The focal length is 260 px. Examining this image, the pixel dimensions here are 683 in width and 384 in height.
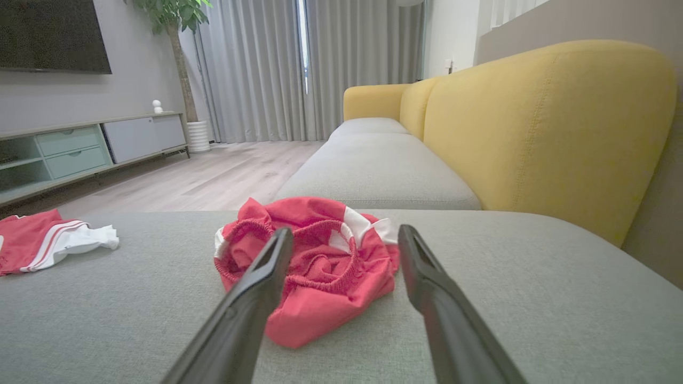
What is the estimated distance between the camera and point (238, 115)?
3760mm

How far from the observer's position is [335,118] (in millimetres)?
3644

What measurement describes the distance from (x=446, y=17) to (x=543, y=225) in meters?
2.48

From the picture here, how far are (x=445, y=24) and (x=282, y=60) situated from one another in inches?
83.29

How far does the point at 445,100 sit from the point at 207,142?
119.11 inches

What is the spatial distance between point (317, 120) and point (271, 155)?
1119mm

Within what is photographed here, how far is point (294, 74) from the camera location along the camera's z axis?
348.3 cm

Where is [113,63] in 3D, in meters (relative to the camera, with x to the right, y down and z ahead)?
(-2.110, -1.388, 2.337)

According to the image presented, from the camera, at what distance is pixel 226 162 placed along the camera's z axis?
104.88 inches

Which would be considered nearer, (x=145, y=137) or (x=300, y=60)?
(x=145, y=137)

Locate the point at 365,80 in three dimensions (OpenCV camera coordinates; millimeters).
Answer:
(307, -1739, 3421)

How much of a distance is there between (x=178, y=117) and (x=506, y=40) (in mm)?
2943

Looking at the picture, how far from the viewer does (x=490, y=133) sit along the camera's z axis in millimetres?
674

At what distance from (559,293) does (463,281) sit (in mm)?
98

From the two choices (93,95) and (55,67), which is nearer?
(55,67)

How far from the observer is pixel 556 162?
53.5 cm

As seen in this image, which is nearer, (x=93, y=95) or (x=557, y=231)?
(x=557, y=231)

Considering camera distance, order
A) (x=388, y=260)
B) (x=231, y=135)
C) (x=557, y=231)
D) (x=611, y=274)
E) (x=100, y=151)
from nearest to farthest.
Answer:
(x=388, y=260) → (x=611, y=274) → (x=557, y=231) → (x=100, y=151) → (x=231, y=135)

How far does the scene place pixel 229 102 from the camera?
12.140 ft

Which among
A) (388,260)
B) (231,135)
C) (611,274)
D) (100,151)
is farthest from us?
(231,135)

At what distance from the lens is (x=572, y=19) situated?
79.6cm

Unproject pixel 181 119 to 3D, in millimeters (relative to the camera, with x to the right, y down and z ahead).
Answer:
(-1715, -1001, 2776)

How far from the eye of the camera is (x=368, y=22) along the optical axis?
3.17m
